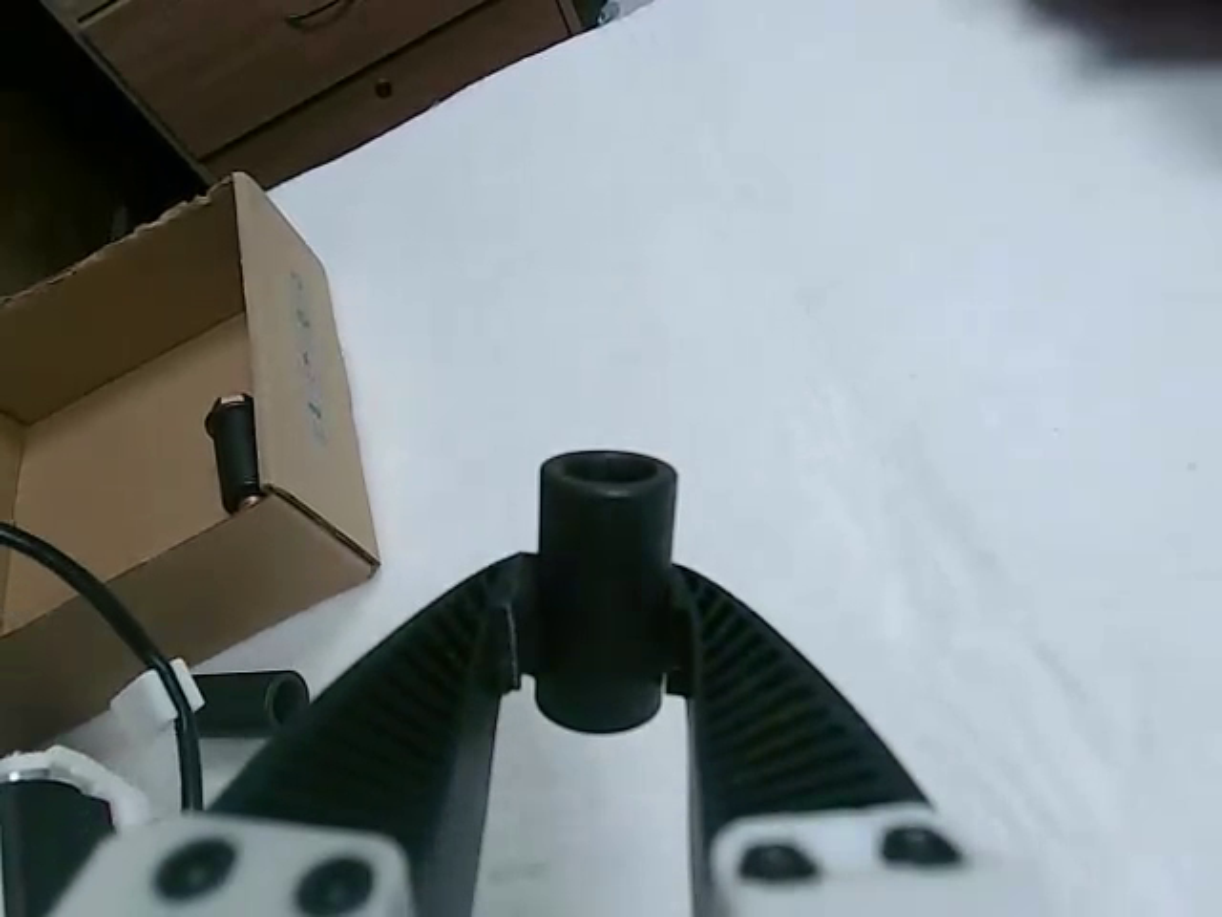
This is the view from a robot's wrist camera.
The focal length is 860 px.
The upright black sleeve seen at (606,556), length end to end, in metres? 0.043 metres
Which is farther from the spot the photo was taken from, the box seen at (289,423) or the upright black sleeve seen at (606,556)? the box
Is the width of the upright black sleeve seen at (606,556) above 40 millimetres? no
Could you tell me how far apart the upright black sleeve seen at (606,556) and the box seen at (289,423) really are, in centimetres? 16.5 centimetres
